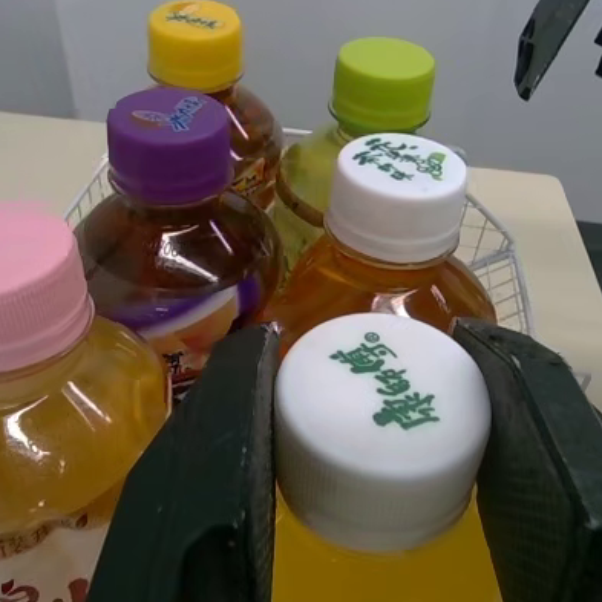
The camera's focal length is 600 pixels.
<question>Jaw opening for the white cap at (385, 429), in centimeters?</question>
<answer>2.8</answer>
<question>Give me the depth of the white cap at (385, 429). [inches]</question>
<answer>3.0</answer>
